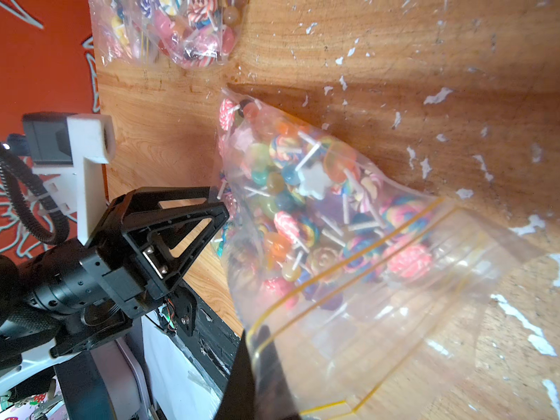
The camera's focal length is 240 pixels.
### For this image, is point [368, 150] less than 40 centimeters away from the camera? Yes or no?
Yes

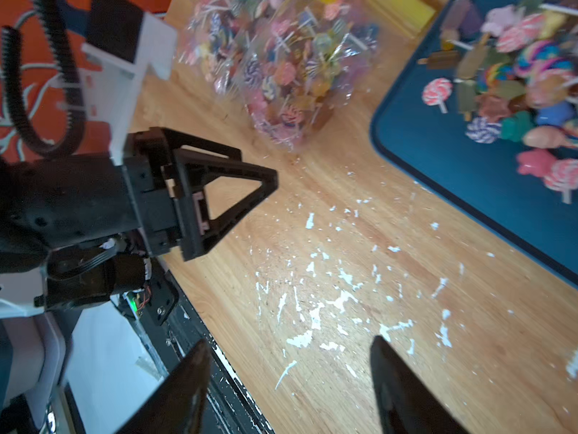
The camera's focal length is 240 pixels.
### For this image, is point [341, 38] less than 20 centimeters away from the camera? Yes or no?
No

